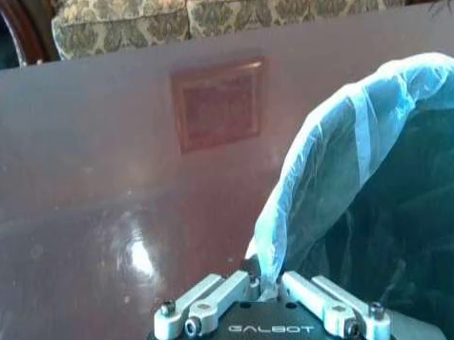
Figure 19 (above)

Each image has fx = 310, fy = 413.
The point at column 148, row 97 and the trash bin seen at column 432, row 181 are 0.66 m apart.
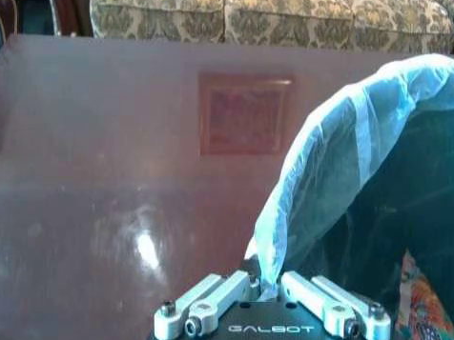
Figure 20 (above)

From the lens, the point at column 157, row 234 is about 0.51 m away.
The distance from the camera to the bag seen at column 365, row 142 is 0.22 m.
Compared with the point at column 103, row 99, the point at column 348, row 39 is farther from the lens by 0.55 m.
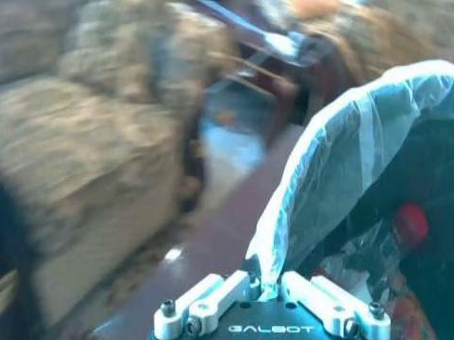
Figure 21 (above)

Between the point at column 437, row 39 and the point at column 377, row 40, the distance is 0.44 m.
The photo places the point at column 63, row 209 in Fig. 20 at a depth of 0.53 m.
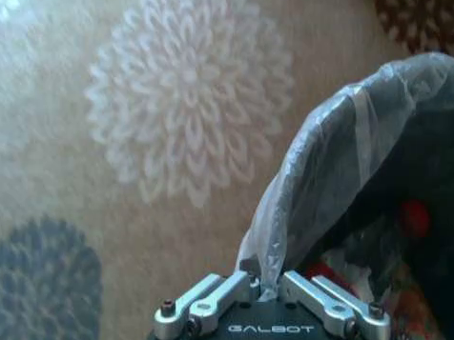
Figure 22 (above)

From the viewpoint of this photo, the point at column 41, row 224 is 0.65 m away.
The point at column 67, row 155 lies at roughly 0.68 m from the camera.
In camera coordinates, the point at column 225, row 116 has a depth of 0.66 m.
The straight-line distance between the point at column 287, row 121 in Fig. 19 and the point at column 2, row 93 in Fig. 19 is 0.73 m.
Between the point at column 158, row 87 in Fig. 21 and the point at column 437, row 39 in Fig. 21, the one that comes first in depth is the point at column 158, row 87 in Fig. 21.
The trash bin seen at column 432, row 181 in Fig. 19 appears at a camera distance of 0.29 m.
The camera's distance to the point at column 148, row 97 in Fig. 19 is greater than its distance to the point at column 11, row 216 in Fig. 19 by 0.21 m.
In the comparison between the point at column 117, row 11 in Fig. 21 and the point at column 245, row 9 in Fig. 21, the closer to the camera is the point at column 117, row 11 in Fig. 21.
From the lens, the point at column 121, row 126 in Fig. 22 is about 0.68 m away.
